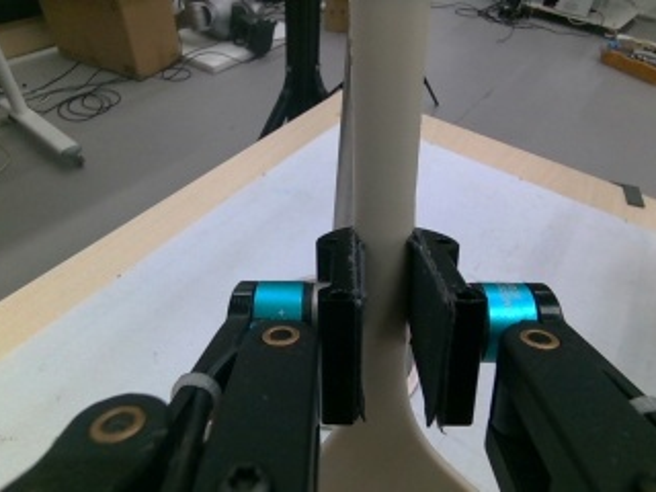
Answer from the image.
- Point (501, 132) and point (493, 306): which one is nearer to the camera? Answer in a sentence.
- Of point (501, 132) and point (493, 306), the lower depth value goes to point (493, 306).
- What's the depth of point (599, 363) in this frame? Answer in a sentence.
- The camera sees point (599, 363) at a depth of 0.06 m.
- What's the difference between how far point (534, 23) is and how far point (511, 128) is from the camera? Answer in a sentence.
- Relative to the camera, point (534, 23) is deeper than point (511, 128) by 1.01 m.
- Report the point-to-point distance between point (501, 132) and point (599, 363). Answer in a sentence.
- As the crow flies, point (501, 132) to point (599, 363) is 2.05 m.
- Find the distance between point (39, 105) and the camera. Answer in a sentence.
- From the viewpoint of this photo, point (39, 105) is 1.84 m away.
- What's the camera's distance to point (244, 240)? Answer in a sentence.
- The distance between the lens and point (244, 240) is 0.45 m.
